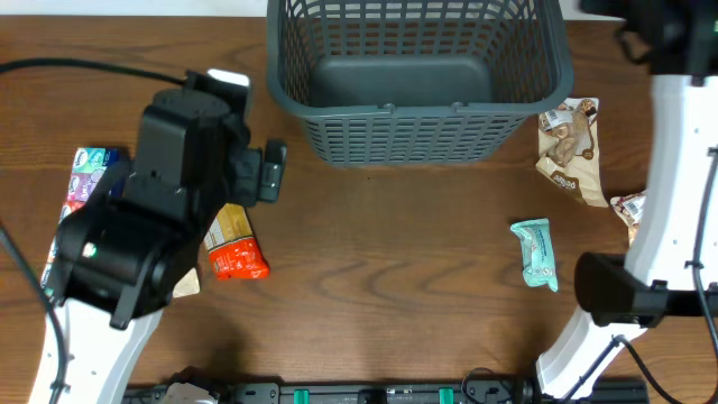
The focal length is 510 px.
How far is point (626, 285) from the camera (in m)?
0.45
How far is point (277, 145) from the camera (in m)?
0.53
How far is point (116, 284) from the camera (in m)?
0.35
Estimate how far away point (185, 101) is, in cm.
39.5
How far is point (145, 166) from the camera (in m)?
0.38
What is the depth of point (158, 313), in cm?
38.8
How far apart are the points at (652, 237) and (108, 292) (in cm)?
44.1
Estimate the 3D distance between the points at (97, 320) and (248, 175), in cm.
20.8
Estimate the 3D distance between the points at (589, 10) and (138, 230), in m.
0.51
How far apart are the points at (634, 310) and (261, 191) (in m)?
0.37
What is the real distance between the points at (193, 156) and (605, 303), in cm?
39.6
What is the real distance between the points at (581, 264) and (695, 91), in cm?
21.1
